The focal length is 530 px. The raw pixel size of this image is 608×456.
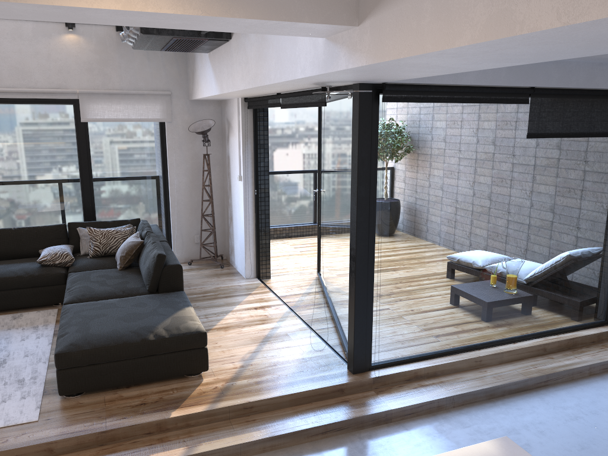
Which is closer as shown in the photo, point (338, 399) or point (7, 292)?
point (338, 399)

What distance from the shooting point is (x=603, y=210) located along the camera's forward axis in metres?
4.51

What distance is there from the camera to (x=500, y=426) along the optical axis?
3557 millimetres

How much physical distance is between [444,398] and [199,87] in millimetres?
4048

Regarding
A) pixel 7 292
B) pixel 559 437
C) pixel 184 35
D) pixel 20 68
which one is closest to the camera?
pixel 559 437

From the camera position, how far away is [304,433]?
3.35 metres

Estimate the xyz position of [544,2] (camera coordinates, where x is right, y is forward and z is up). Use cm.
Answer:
(63, 138, 61)

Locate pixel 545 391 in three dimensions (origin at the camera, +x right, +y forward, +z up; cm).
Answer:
(184, 401, -118)

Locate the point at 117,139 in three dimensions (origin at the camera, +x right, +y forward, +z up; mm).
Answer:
(-2251, 6345, 1160)

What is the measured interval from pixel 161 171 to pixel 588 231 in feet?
15.7

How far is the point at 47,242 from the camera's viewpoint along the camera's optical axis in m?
5.72

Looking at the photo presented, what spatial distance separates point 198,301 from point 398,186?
8.64 feet

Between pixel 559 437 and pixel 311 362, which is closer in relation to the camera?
pixel 559 437

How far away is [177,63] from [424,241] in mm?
4043

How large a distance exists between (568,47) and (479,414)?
2740mm

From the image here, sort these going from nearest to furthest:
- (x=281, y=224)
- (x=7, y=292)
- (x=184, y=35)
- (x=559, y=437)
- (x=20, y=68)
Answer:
(x=559, y=437) < (x=184, y=35) < (x=7, y=292) < (x=20, y=68) < (x=281, y=224)

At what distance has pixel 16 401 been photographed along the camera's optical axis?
346cm

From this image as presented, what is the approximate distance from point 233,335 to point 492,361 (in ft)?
7.04

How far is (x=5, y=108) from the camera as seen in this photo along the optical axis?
5854mm

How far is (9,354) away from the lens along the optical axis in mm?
4168

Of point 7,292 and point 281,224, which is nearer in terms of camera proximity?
point 7,292

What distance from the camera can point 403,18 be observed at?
1.99m

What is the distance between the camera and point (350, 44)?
2408 mm
